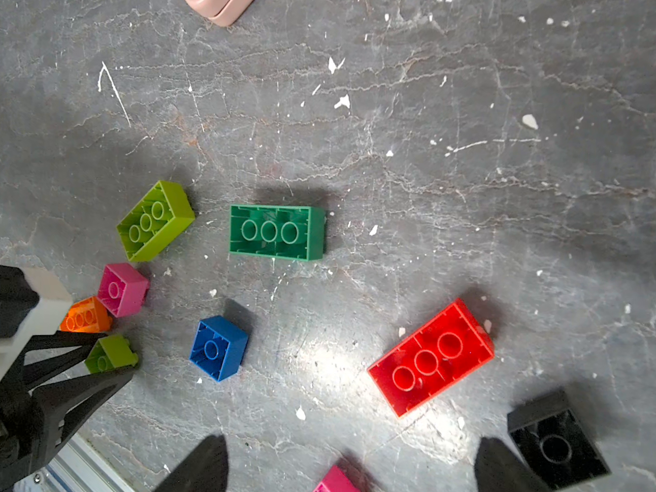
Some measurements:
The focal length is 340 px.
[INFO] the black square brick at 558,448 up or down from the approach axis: down
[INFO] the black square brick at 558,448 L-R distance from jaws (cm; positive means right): +9.9
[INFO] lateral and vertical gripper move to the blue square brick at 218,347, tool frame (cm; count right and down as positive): -10.3, +7.9
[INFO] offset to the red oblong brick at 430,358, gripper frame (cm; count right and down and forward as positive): +4.0, +4.6, +8.7
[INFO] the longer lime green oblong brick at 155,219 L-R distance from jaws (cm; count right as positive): -16.0
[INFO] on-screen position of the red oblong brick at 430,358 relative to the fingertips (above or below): above
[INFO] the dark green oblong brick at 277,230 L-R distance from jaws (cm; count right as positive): -5.4
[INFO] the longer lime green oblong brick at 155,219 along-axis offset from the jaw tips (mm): 189
